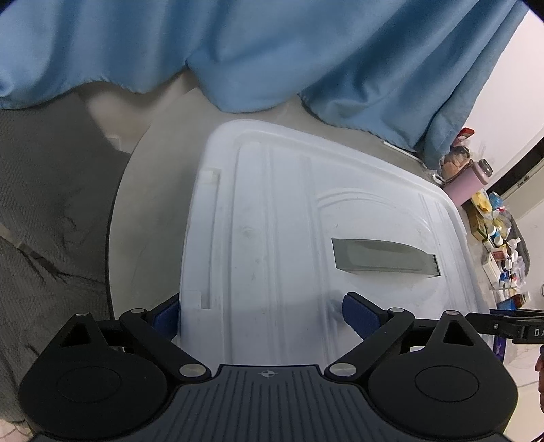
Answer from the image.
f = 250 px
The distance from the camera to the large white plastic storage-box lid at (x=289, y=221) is 16.6 centimeters.
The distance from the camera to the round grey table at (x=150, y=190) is 33.4 centimeters.
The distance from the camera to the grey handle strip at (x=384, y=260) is 18.2 centimeters.
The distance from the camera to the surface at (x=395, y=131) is 68.0 centimeters.
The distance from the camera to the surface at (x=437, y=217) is 24.4 centimeters.
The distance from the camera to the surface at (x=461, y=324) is 7.6 centimeters.
